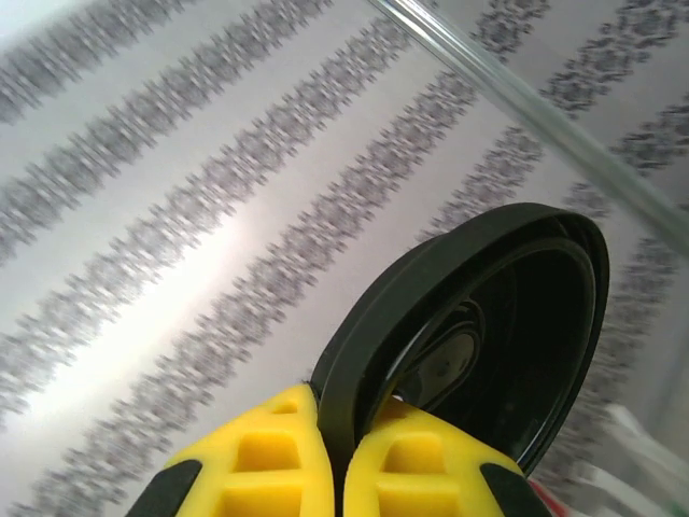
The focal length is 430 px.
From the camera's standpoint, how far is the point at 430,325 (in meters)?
0.068

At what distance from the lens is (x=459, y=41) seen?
65.3 cm

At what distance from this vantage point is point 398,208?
577mm

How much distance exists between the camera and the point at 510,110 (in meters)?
0.660

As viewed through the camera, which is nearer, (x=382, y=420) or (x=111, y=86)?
(x=382, y=420)

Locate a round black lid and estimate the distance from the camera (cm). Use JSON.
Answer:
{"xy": [483, 323], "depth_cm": 11.3}

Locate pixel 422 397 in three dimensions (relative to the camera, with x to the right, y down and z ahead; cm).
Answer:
(2.2, 3.5, 11.0)

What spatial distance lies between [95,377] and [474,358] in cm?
45.2

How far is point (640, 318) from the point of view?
598 millimetres

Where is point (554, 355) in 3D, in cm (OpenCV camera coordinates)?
(6.0, 2.6, 11.5)

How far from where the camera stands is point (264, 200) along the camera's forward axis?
0.543 m

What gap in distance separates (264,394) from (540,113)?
571mm

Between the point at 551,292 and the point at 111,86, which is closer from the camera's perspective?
the point at 551,292

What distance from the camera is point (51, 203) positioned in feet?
1.608

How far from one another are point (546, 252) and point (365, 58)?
63.0 cm

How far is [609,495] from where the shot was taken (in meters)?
0.286

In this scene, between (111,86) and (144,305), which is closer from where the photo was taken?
(144,305)

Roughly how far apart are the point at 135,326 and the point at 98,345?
0.041m
